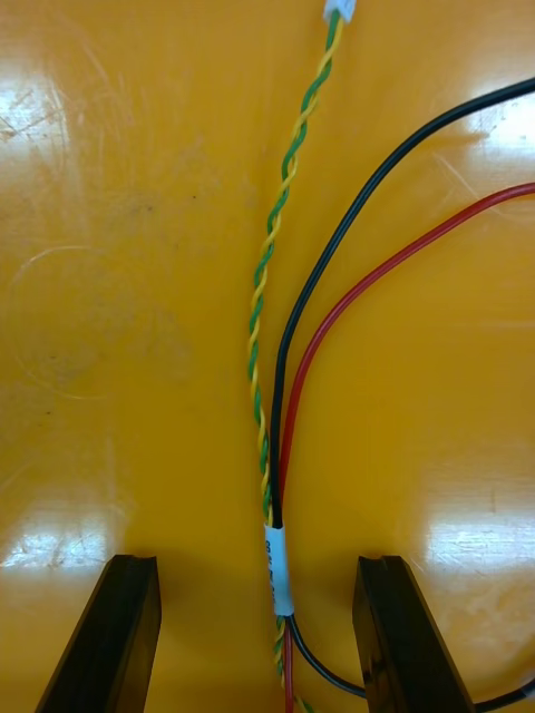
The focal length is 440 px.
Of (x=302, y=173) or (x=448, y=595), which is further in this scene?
(x=448, y=595)

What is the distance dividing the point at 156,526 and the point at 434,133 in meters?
0.100

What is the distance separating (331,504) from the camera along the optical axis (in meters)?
0.099

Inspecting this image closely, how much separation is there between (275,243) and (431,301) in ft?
0.109

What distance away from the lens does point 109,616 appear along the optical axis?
0.279 ft

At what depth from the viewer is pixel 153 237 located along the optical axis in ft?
0.281

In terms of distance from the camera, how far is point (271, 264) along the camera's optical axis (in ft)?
0.284

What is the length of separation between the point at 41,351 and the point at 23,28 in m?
0.059

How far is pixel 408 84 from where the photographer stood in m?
0.078

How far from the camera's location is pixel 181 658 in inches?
4.30

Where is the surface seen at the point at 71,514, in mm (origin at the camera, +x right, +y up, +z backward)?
(-43, -36, -100)

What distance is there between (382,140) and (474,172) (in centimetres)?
1.8

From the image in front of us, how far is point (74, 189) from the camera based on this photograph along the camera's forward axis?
0.276 feet

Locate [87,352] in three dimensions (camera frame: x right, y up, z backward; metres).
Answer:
(-0.035, 0.001, -0.091)

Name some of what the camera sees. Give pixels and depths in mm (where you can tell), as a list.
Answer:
- red cable [368, 279]
- white sleeve [279, 568]: 99 mm
- black cable [327, 254]

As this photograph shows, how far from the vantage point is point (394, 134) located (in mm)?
81

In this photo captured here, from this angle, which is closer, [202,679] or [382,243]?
[382,243]

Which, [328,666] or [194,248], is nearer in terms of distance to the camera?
[194,248]
